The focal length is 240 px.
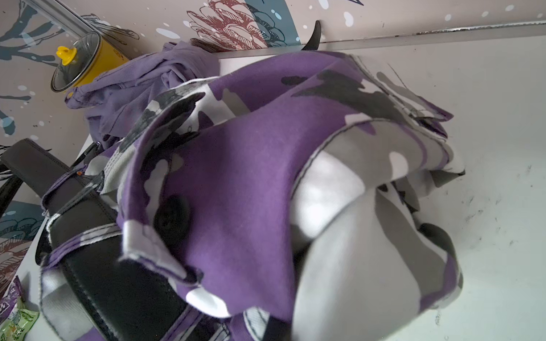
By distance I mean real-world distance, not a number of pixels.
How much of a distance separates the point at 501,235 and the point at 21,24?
1.053 metres

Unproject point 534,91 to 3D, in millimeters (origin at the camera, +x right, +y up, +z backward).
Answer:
(343, 97, -282)

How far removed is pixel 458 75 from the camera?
332 millimetres

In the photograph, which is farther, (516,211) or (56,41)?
(56,41)

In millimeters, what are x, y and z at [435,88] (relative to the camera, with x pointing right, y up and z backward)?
(247, 116, -342)

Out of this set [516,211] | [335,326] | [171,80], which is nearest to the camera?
[335,326]

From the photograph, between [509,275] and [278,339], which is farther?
[509,275]

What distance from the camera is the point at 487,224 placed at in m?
0.268

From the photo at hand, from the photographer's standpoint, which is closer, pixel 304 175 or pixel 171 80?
pixel 304 175

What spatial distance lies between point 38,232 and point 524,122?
1.026 meters

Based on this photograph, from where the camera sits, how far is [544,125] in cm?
26.7

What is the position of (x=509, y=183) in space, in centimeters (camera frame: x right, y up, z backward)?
(28.6, -1.4, -26.8)

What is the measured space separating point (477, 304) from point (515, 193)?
0.128 meters

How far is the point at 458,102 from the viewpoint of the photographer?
12.61 inches

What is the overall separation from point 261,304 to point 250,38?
0.590 metres

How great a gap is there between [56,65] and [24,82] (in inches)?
3.32

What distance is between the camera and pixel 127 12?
0.632m

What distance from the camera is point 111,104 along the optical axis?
1.759 ft

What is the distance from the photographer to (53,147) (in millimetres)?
749

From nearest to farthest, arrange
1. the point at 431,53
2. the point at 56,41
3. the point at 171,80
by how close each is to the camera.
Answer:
the point at 431,53, the point at 171,80, the point at 56,41

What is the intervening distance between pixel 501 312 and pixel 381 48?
1.260 ft

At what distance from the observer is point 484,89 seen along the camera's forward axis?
310mm

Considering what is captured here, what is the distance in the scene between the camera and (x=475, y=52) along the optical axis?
1.079 feet
